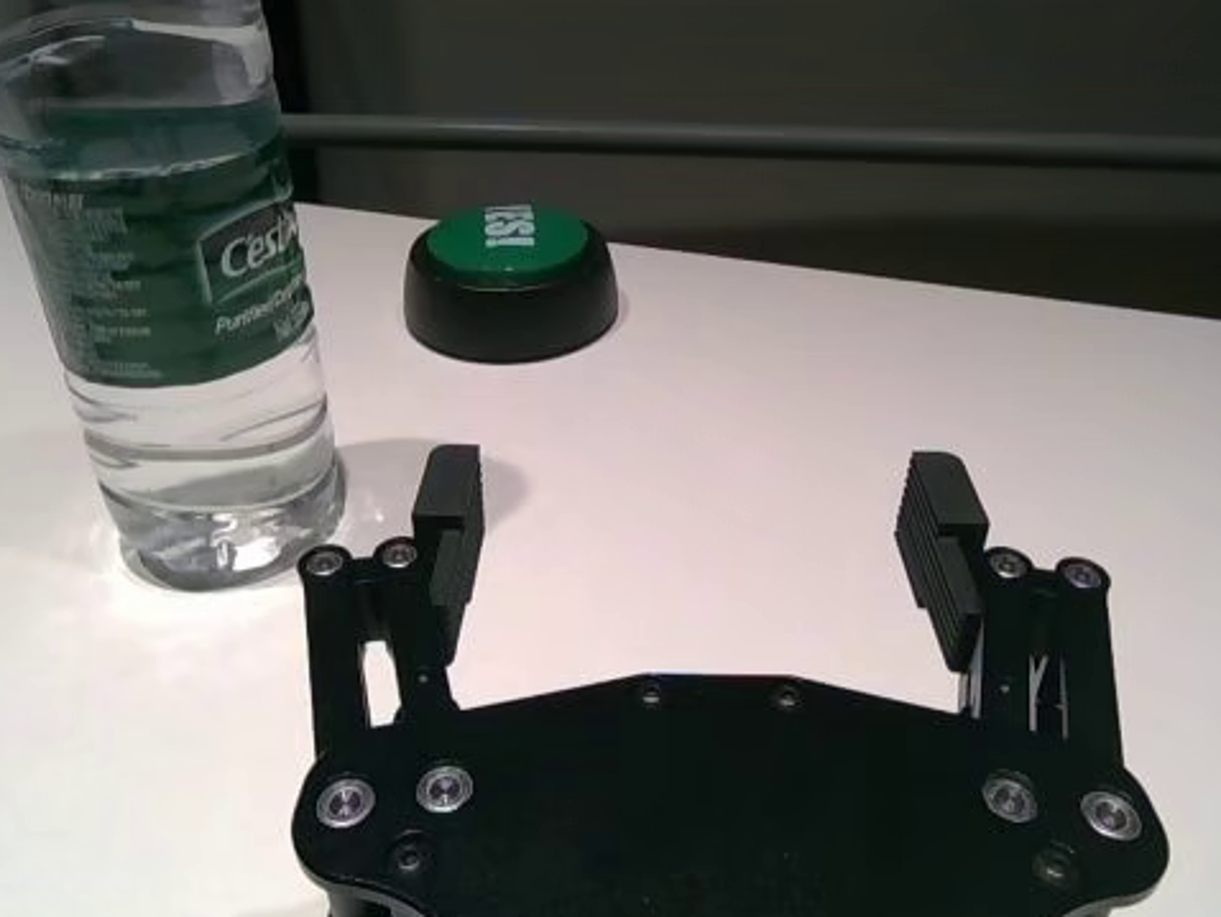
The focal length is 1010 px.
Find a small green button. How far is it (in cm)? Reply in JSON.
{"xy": [499, 241], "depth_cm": 38.0}
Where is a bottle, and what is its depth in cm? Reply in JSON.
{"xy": [113, 37], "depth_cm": 19.9}
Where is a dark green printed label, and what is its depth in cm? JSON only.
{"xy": [169, 277], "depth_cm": 22.5}
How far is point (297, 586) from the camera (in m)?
0.280
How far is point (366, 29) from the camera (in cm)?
91.2
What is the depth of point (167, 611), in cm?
27.2
